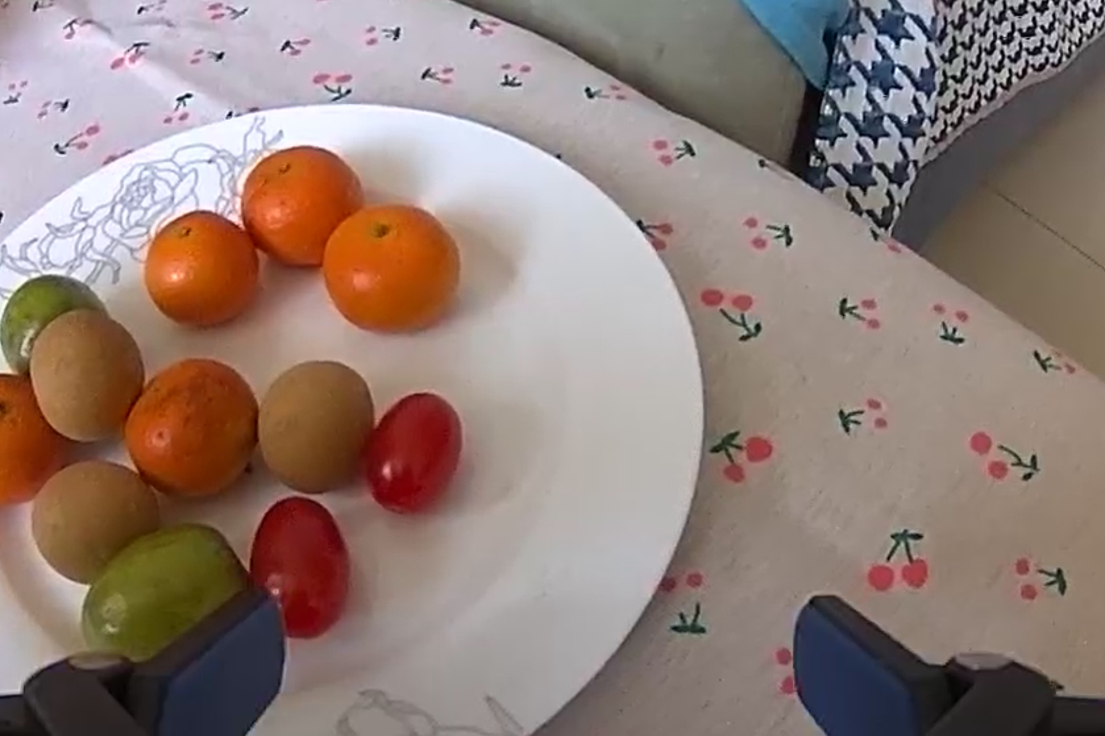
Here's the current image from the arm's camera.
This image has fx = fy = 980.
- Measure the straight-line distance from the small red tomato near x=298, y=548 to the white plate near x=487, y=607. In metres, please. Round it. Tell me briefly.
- Estimated: 0.04 meters.
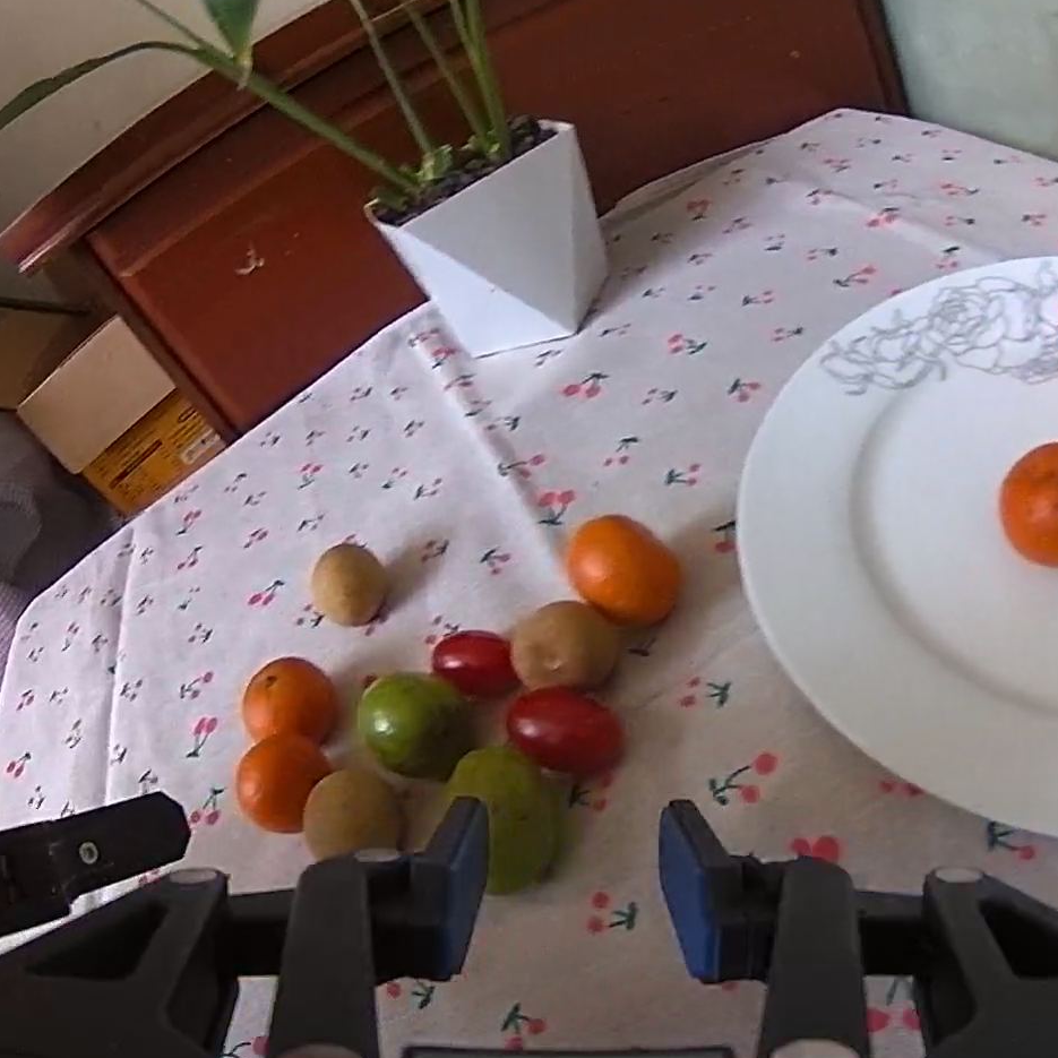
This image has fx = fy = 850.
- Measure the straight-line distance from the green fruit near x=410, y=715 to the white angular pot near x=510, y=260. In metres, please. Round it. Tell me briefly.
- Estimated: 0.21 meters.
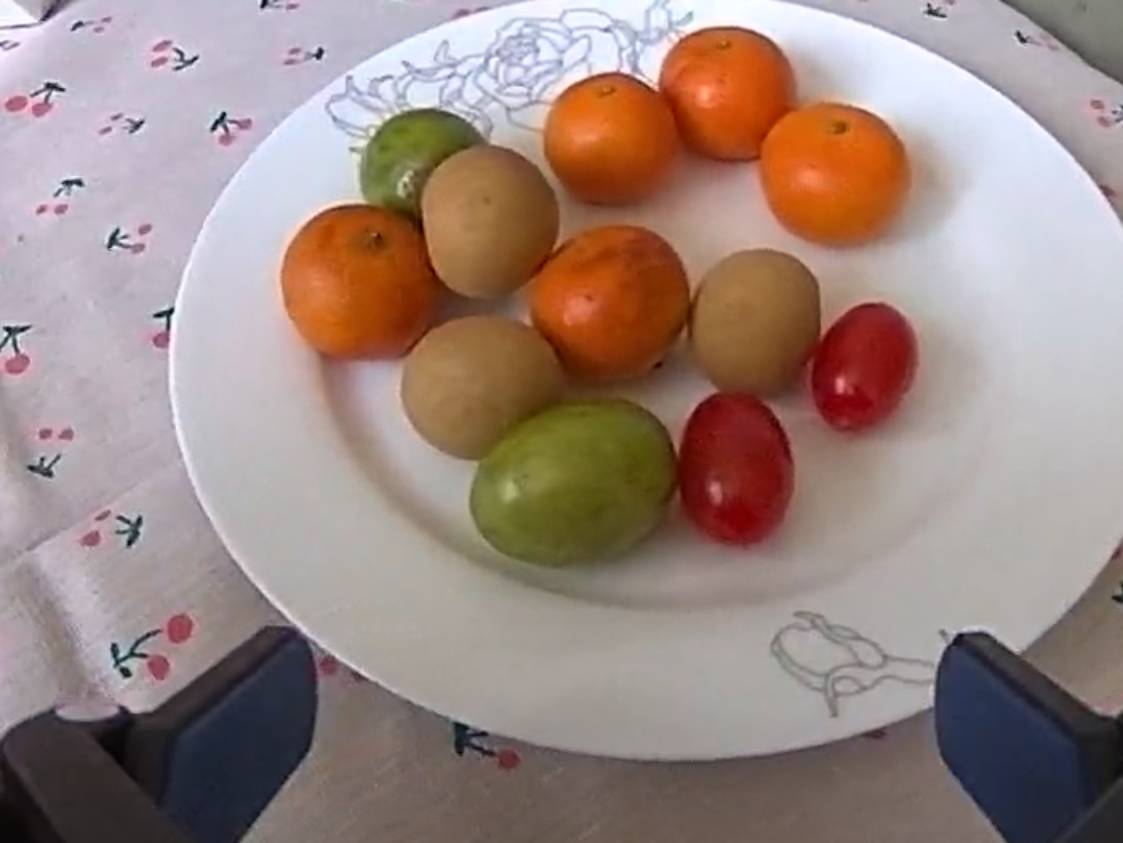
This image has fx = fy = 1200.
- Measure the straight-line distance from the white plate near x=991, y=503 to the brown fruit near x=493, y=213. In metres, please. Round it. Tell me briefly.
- Estimated: 0.11 meters.
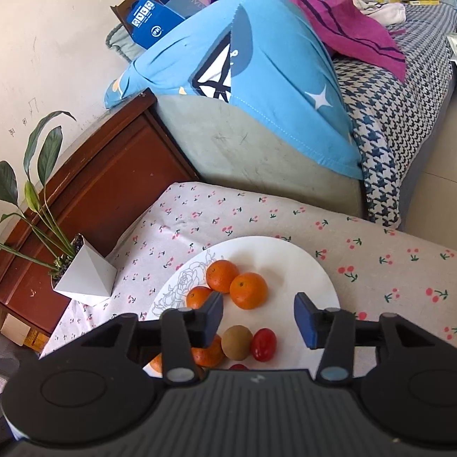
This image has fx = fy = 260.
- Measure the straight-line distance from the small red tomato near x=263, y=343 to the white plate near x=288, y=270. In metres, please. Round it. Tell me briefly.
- Estimated: 0.07 meters.
